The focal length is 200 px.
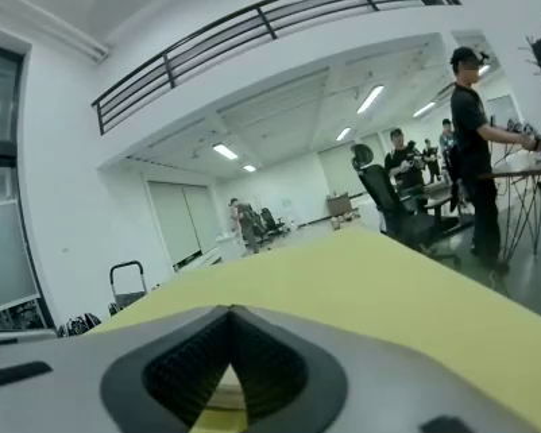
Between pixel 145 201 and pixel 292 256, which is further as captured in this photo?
pixel 145 201

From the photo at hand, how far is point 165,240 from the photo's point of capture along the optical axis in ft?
13.54

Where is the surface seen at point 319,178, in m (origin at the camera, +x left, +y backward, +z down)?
(-1.459, -6.066, -1.110)

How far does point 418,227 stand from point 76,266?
3664mm

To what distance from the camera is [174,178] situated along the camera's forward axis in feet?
15.54

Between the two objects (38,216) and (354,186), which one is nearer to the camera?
(38,216)

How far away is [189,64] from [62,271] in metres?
3.33

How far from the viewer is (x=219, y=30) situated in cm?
221.4

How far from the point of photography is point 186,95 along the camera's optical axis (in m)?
2.21

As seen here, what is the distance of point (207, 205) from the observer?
655.9cm

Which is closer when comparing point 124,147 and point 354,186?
point 124,147

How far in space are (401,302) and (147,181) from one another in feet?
14.84

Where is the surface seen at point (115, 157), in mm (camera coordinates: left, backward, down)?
(2379, -2512, -933)

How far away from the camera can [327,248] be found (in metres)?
0.79

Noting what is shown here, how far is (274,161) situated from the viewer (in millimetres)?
5954

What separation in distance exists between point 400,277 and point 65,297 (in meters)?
3.10

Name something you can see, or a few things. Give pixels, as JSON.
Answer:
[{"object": "tan case", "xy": [227, 385]}]

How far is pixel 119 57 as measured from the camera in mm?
2474
